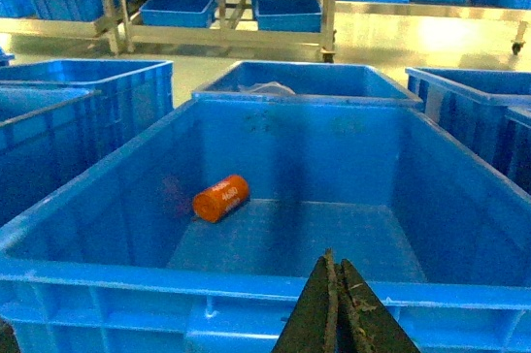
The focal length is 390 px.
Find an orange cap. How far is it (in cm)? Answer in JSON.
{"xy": [216, 201], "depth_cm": 53.4}
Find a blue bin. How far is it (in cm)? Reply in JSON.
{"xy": [107, 276], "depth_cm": 17.4}
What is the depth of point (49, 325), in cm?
18.6
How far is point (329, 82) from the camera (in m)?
1.007
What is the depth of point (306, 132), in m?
0.574
